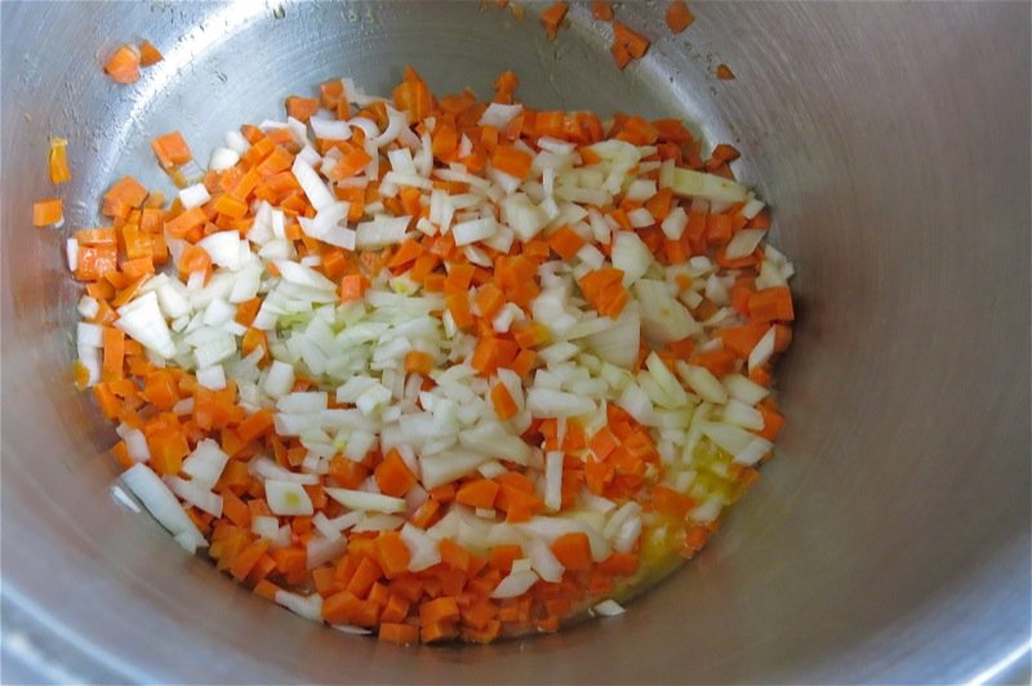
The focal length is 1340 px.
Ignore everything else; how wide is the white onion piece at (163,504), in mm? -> 8mm
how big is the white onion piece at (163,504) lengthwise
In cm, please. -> 2.9cm
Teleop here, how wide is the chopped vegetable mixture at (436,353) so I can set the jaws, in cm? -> 20.5cm
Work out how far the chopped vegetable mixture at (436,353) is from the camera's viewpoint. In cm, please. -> 39.7cm
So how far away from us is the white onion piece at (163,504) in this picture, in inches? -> 14.6in
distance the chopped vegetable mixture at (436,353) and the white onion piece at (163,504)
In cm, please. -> 8.9cm
